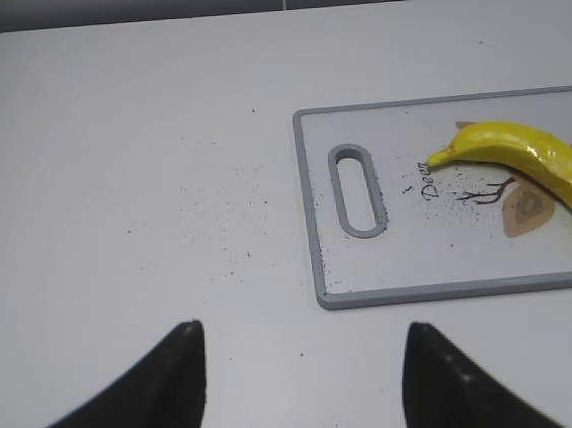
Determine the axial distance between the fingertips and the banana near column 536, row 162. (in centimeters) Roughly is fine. 32
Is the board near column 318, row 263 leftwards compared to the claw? No.
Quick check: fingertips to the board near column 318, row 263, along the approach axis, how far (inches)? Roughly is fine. 10
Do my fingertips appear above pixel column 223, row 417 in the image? Yes.
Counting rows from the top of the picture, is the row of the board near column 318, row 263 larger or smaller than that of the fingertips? Smaller.
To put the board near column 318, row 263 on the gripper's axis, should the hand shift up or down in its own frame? down
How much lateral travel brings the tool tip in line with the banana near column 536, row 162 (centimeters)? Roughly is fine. right by 20
